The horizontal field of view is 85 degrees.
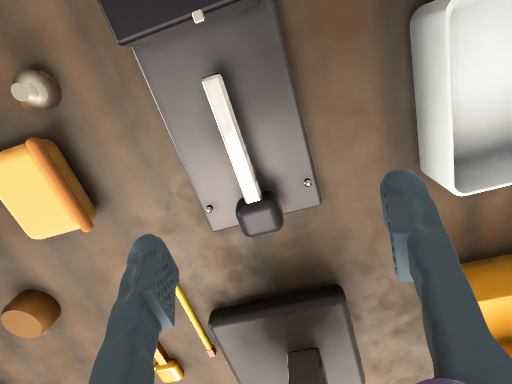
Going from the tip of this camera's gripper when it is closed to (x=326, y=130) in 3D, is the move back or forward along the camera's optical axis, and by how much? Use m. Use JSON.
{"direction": "forward", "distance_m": 0.083}

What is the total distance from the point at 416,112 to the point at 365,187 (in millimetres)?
67

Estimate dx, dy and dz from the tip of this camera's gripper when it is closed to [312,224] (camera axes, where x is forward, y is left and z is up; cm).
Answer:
(11.9, -4.4, -1.2)

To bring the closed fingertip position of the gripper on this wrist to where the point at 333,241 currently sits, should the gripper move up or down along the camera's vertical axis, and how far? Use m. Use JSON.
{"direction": "down", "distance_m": 0.028}

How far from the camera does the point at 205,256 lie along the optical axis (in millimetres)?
272

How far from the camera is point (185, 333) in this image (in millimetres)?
318

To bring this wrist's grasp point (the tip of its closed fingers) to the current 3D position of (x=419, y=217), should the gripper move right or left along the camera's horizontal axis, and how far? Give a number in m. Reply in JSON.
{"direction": "right", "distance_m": 0.047}

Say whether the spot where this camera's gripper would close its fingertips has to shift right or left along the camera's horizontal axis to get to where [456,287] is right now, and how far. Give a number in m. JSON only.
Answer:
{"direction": "right", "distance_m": 0.041}

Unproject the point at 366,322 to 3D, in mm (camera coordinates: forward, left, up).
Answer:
(302, -119, -140)

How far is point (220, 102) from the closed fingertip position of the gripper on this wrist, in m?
0.091

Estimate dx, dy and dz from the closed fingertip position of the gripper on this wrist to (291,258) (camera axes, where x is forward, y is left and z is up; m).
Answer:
(0.135, -0.027, -0.046)

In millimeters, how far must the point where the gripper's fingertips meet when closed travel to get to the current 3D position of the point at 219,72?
105

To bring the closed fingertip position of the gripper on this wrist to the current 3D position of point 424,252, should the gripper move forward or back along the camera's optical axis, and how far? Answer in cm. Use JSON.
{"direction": "back", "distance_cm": 5.5}

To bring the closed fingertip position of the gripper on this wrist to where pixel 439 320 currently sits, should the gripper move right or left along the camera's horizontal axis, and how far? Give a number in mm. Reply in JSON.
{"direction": "right", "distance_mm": 33}

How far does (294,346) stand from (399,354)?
13.3 cm

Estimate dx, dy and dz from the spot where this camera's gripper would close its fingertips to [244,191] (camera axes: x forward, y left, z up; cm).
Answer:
(7.0, 1.5, 1.8)

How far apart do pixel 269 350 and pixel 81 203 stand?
0.227m

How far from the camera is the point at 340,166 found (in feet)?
0.752

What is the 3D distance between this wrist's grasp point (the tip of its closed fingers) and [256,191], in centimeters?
7.2

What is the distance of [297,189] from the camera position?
228 millimetres
